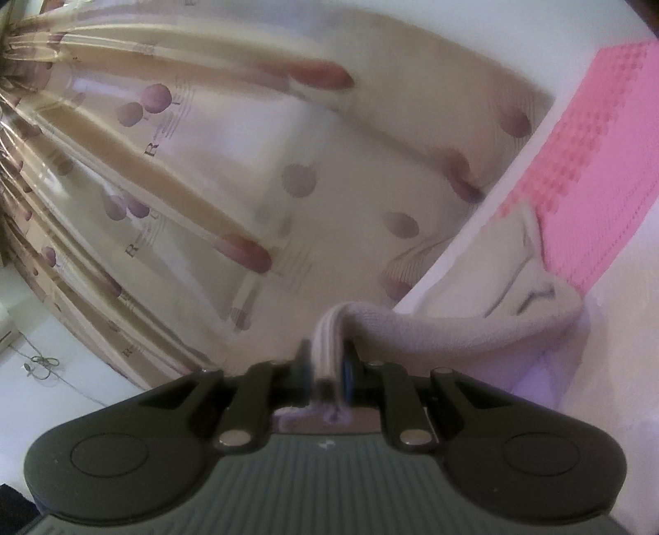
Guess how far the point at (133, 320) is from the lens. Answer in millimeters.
993mm
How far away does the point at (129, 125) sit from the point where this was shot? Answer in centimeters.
67.5cm
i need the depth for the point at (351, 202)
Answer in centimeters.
61.6cm
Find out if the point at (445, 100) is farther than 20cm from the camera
yes
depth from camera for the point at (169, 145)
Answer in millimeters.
647mm
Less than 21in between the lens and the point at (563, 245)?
yes
